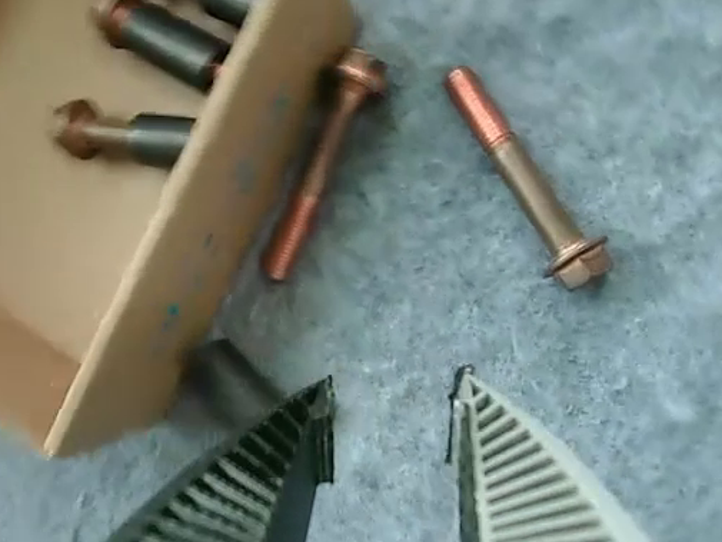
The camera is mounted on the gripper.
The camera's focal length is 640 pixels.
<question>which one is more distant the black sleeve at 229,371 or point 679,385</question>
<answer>black sleeve at 229,371</answer>
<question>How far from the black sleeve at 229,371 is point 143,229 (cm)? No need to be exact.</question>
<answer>6</answer>
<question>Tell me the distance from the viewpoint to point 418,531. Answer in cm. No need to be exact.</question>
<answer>20</answer>
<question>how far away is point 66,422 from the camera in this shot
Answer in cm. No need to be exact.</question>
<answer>17</answer>
